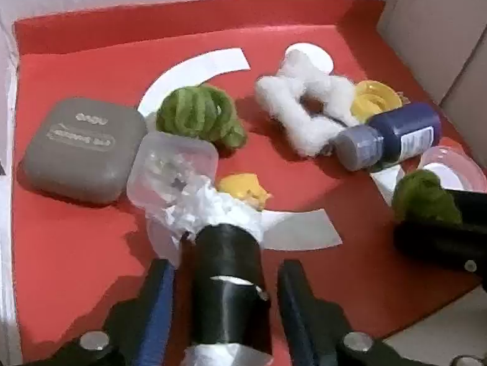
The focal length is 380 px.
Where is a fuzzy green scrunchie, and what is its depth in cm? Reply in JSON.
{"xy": [195, 111], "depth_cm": 16.1}
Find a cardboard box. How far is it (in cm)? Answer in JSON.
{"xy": [474, 30], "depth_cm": 19.0}
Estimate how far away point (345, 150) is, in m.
0.175
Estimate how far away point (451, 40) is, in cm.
20.9
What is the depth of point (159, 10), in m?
0.207
